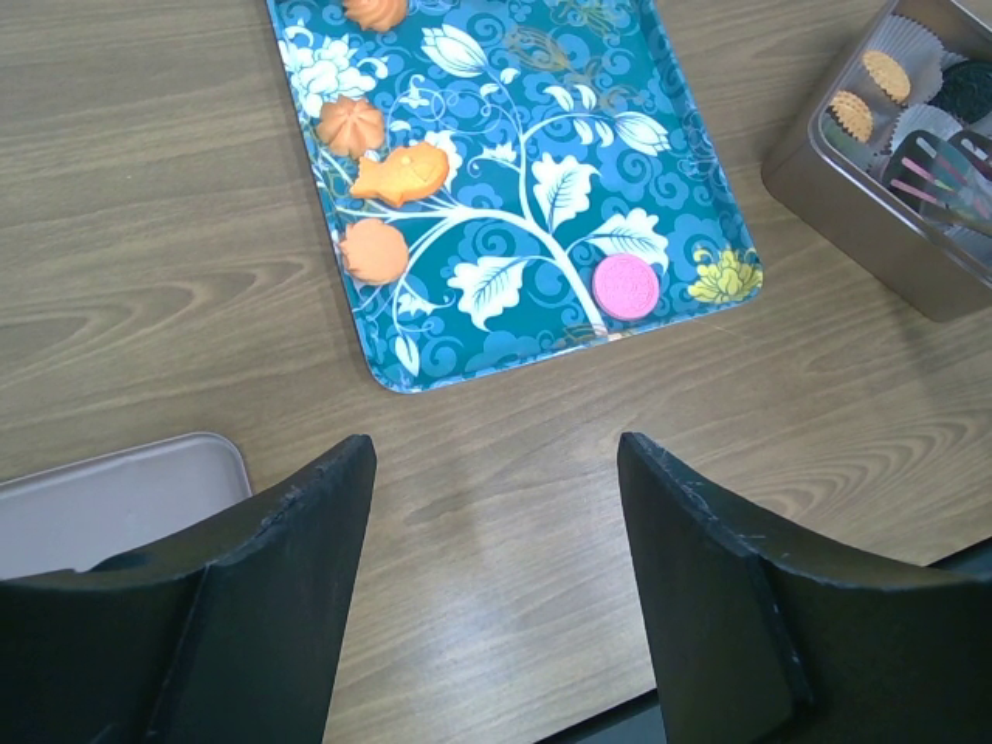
<question>If I rotate the picture 270 degrees clockwise, is the gripper below or above the pink cookie?
[1] above
[2] below</question>
<answer>[2]</answer>
<question>Going to the pink cookie and then back again, does the gripper move rightward first, in the camera's view?
[1] no
[2] yes</question>
<answer>[2]</answer>
